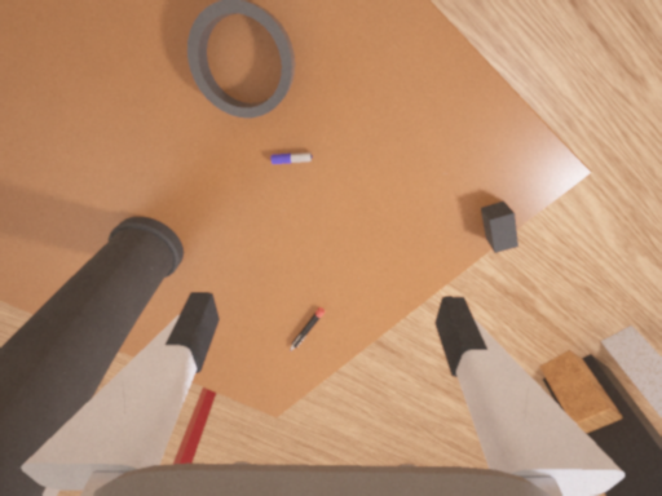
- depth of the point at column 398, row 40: 31.3 centimeters.
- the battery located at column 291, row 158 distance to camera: 36.8 centimeters.
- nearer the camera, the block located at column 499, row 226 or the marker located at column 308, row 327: The block.
